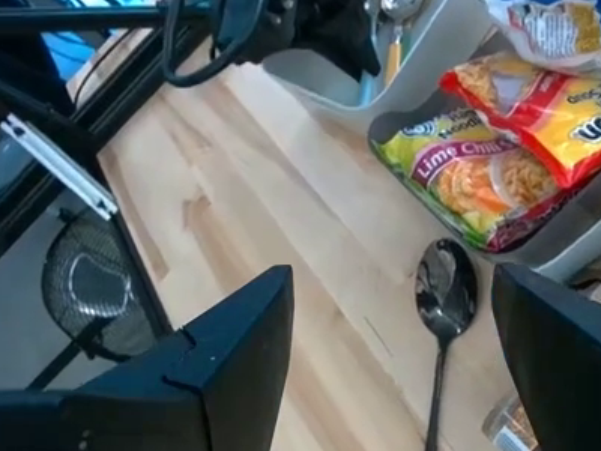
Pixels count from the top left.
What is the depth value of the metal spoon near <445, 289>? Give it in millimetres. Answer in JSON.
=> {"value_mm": 321}
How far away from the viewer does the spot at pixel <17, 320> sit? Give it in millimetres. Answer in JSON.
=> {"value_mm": 2089}
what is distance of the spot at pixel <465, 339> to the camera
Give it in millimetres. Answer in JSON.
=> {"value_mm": 327}
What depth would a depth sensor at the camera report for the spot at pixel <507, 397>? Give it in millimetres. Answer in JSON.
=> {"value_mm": 301}
